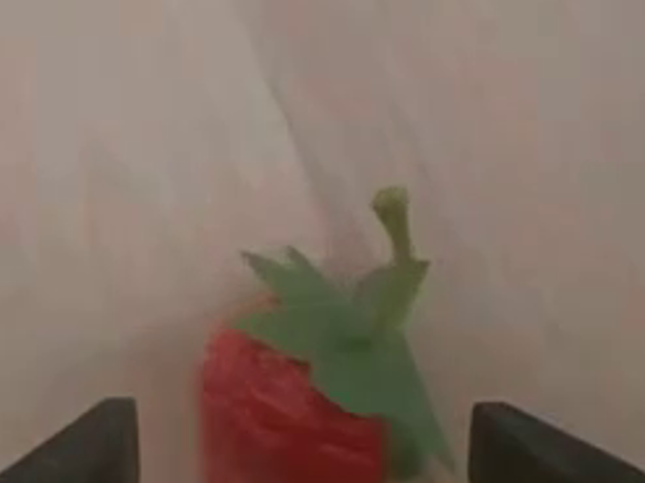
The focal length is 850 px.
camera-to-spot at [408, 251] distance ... 5.3 in
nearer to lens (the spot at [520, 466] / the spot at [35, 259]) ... The spot at [520, 466]
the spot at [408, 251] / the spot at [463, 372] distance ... 0.8 in
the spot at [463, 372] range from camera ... 5.2 in
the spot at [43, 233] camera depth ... 5.2 in
